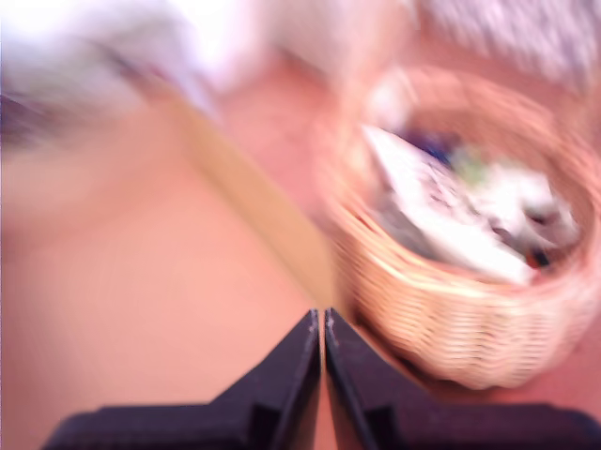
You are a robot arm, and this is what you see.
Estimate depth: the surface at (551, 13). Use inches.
around 21.5 in
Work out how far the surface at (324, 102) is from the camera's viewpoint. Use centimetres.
around 53.2 cm
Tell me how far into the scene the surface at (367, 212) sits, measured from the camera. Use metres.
around 0.255 m
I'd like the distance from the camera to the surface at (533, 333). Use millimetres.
around 251 mm
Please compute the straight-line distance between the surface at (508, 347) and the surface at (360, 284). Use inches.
around 3.8 in
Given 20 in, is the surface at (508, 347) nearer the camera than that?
yes
